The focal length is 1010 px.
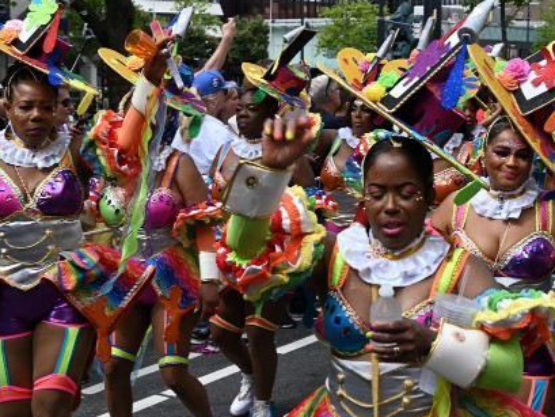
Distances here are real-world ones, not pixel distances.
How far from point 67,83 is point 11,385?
1344 mm

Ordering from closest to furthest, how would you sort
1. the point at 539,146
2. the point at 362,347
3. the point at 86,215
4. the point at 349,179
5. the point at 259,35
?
the point at 362,347
the point at 539,146
the point at 86,215
the point at 349,179
the point at 259,35

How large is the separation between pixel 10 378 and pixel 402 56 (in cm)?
413

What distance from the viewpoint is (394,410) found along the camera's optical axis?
3.01m

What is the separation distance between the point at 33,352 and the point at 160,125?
44.8 inches

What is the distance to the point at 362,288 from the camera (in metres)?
3.16

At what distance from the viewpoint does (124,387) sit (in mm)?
5293

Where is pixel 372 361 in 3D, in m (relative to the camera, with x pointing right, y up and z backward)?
(0.28, -0.46, -3.03)

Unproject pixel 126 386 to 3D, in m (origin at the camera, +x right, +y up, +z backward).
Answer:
(-0.77, -0.91, -5.30)

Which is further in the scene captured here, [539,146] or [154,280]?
[154,280]

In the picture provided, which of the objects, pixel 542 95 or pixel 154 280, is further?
pixel 154 280

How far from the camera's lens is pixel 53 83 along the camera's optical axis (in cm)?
453

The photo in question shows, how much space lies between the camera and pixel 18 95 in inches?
178

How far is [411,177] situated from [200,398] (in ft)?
8.76

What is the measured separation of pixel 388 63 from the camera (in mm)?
6525

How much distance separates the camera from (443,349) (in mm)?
2752

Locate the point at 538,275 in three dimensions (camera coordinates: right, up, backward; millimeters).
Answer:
(1114, -284, -4288)

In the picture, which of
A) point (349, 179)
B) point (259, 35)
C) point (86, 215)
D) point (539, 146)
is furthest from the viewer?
point (259, 35)

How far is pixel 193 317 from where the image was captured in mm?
5509

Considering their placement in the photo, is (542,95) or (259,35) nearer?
(542,95)

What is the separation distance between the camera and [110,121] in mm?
5015

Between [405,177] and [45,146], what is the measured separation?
2065 millimetres

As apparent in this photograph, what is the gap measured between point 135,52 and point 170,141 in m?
1.24
